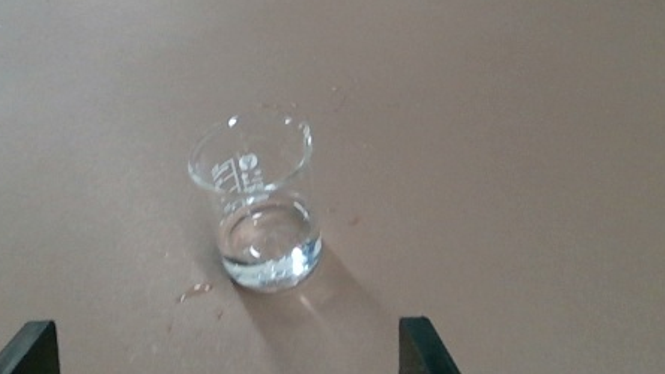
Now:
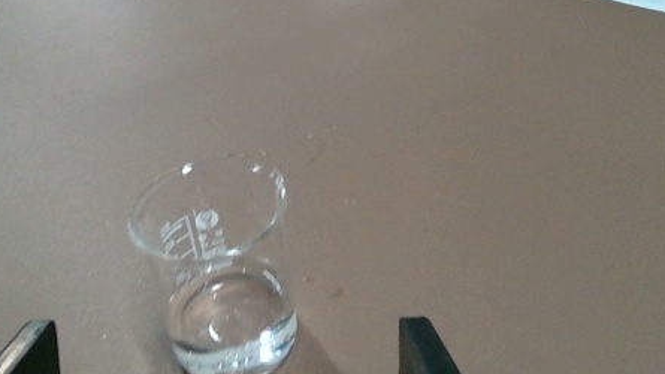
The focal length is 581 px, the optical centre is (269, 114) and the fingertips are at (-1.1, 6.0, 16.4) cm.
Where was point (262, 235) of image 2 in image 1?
[292, 174]
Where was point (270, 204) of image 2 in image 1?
[299, 150]
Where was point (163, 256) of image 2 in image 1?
[215, 189]
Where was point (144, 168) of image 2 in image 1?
[190, 118]
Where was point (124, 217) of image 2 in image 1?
[183, 159]
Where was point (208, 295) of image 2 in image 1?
[250, 222]
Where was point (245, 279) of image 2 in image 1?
[279, 209]
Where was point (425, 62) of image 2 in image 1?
[442, 18]
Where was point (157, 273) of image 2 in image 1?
[210, 202]
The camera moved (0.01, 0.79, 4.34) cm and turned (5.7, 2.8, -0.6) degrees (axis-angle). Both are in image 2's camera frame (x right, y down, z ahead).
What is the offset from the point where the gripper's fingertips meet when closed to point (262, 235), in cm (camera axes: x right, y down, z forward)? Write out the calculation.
In image 1: (292, 174)
Lens distortion: small
Without the rotation = (292, 174) rotated by (-5.7, -2.8, 0.6) degrees = (263, 233)
Shift in y = 233 - 235 = -2 px, too small to triangulate
Depth by eye ≈ 22.7 cm
Right of the camera = (x - centre x) * depth / focal length = (262 - 269) * 22.7 / 581 = -0.3 cm
Down from the camera = (y - centre y) * depth / focal length = (235 - 114) * 22.7 / 581 = 4.7 cm
Offset = (right, down, depth) - fingertips = (-0.3, 4.7, 22.7) - (-1.1, 6.0, 16.4) = (0.8, -1.3, 6.3) cm
If I closed now, would that point be between the fingertips? no
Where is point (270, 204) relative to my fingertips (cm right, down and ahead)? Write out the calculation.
In image 1: (299, 150)
Lens distortion: small
Without the rotation = (299, 150) rotated by (-5.7, -2.8, 0.6) degrees = (270, 209)
Shift in y = 209 - 204 = 5 px, too small to triangulate
Depth by eye ≈ 26.0 cm
Right of the camera = (x - centre x) * depth / focal length = (270 - 269) * 26.0 / 581 = 0.0 cm
Down from the camera = (y - centre y) * depth / focal length = (204 - 114) * 26.0 / 581 = 4.0 cm
Offset = (right, down, depth) - fingertips = (0.0, 4.0, 26.0) - (-1.1, 6.0, 16.4) = (1.1, -2.0, 9.6) cm
If I closed now, would that point be between the fingertips? no
